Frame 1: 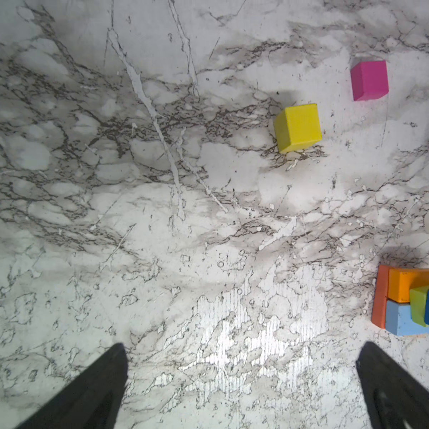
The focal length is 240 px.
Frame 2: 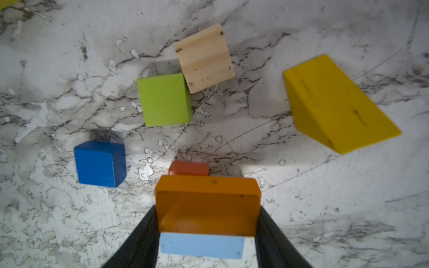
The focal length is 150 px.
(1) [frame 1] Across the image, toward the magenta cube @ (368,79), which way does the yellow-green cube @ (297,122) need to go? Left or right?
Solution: right
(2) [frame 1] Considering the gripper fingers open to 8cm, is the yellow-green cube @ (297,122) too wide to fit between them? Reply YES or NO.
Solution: NO.
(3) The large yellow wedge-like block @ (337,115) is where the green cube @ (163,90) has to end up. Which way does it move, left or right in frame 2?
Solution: right
